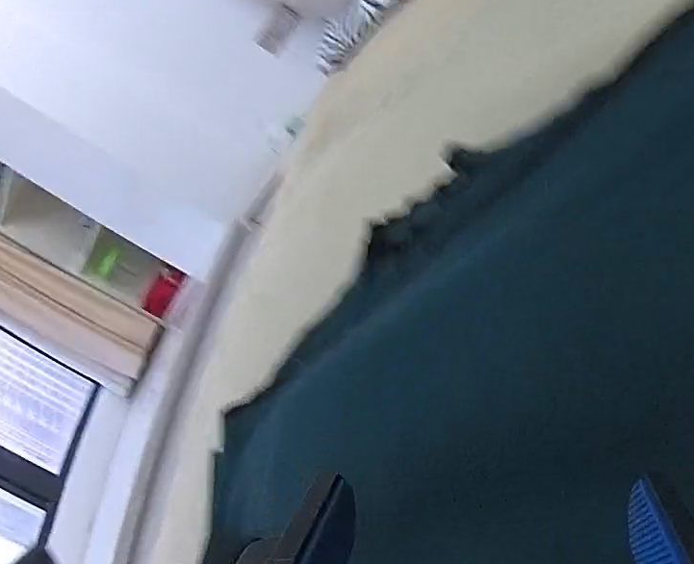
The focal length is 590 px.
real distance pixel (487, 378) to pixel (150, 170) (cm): 234
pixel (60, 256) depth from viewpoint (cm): 269
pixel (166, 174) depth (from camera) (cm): 236
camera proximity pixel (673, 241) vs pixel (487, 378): pixel (673, 241)
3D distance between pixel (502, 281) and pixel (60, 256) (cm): 287
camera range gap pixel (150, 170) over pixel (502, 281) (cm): 210
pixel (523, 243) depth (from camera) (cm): 24
